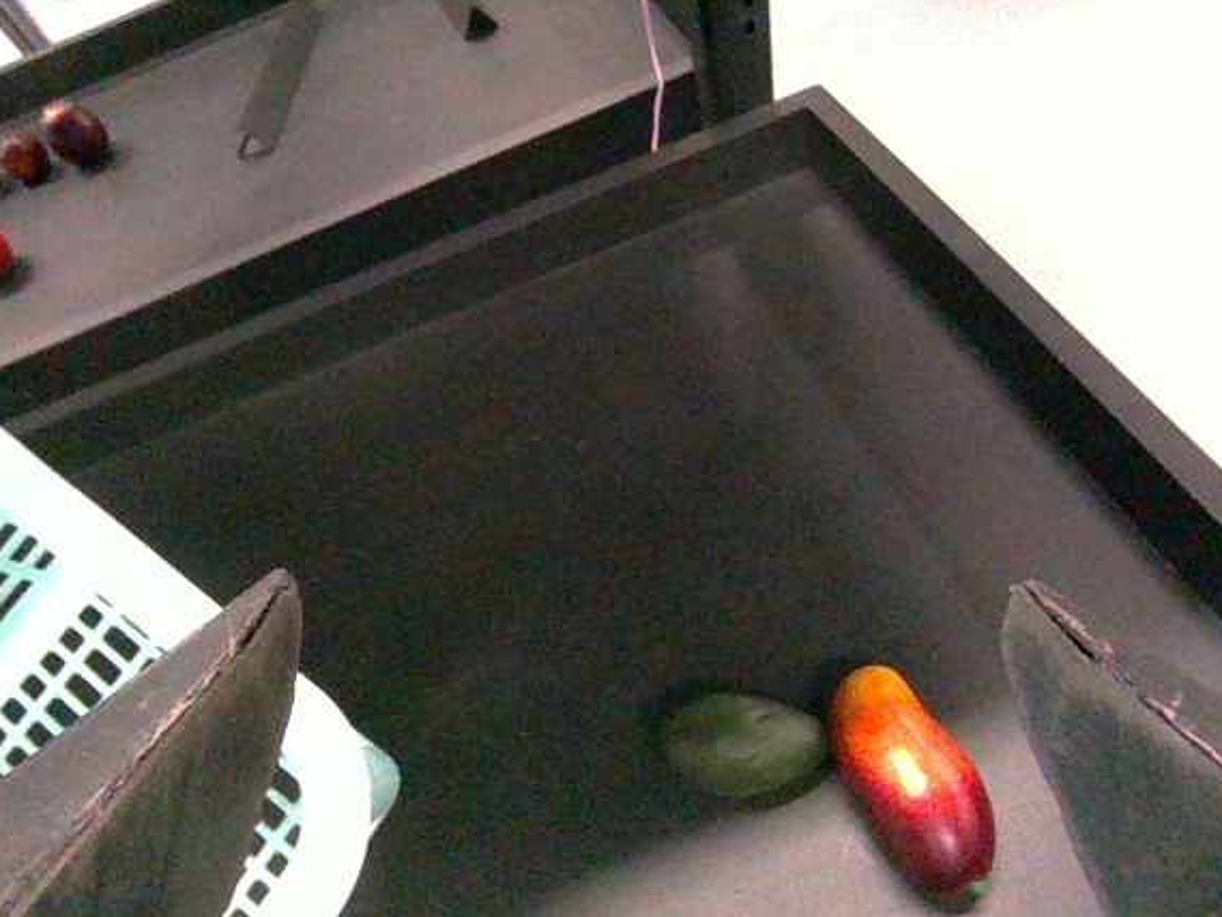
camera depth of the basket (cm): 41.2
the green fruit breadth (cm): 6.0
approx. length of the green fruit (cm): 10.1
